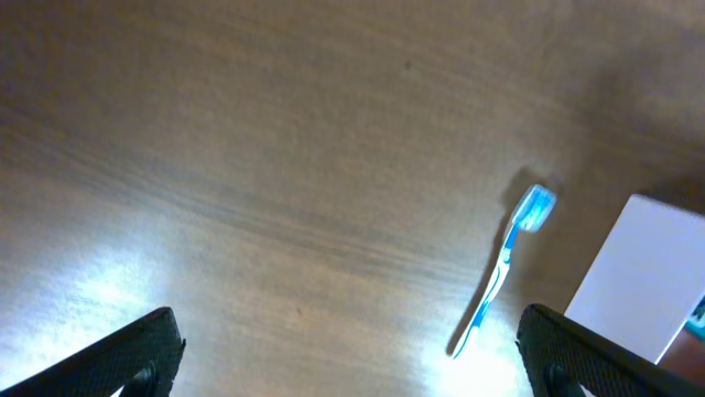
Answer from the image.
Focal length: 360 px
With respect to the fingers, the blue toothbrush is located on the right.
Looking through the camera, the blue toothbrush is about 0.298 metres away.
